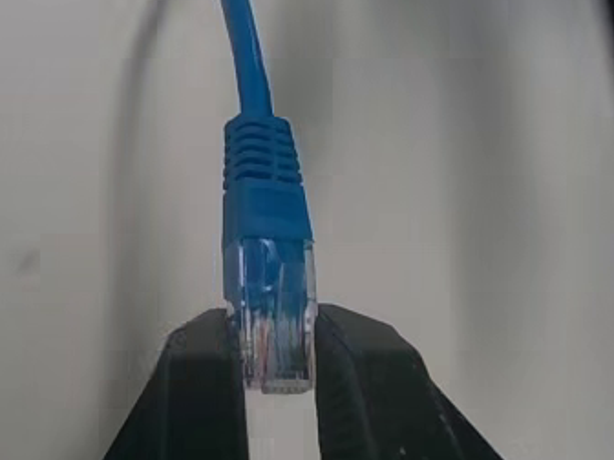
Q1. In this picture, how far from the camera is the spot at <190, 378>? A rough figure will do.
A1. approx. 8 centimetres

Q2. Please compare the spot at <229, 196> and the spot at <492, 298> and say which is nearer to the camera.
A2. the spot at <229, 196>

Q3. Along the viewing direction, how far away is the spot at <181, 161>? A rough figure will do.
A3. approx. 19 centimetres

